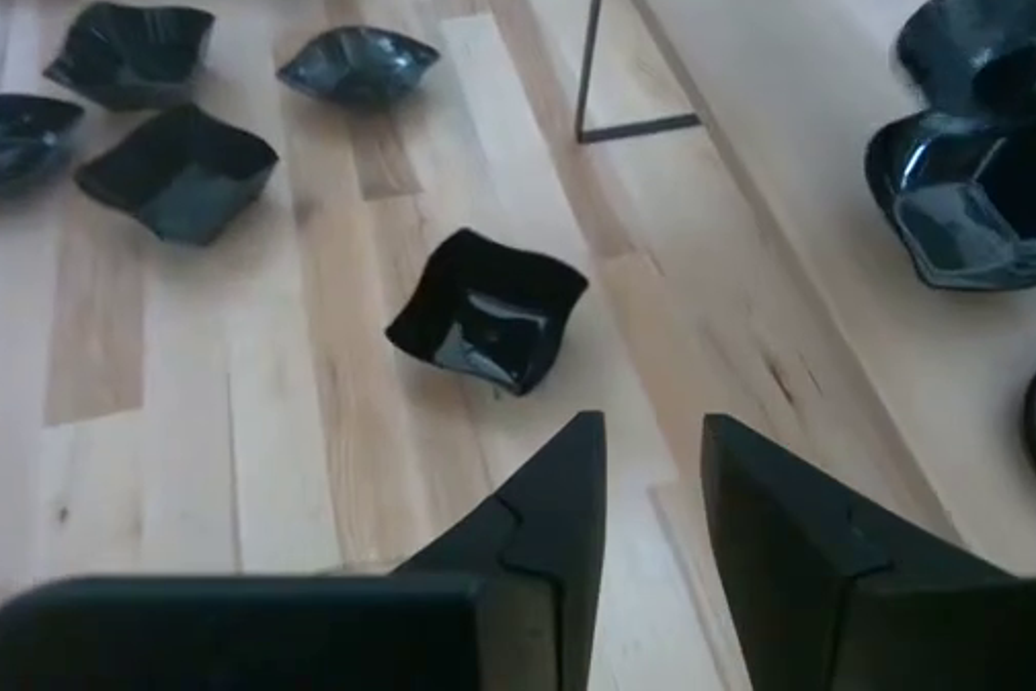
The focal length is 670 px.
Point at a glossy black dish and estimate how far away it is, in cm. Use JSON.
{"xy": [479, 324], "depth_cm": 39.2}
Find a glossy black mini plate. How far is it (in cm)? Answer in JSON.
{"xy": [360, 66], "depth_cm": 46.4}
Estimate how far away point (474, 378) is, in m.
0.377
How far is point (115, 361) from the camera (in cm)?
36.0
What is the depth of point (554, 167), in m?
0.469
